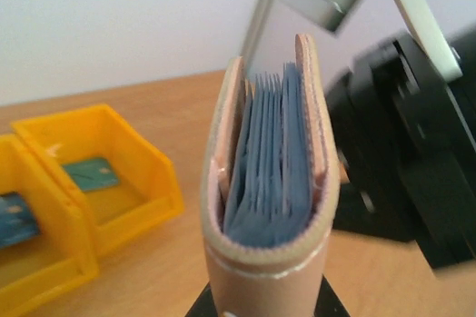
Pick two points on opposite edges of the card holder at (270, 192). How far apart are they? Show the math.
Real size ~ 1.9 cm
Edge pixels: (201, 207), (335, 207)
Size in the image = 335 - 201 = 134 px
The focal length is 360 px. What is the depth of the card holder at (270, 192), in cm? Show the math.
Distance = focal length * real size / size in the image = 360 * 1.9 / 134 = 5.1 cm
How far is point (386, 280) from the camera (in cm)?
51.4
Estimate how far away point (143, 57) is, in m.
0.68
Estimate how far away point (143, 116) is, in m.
0.63
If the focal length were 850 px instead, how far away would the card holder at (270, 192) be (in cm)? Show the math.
Distance = focal length * real size / size in the image = 850 * 1.9 / 134 = 12.1 cm
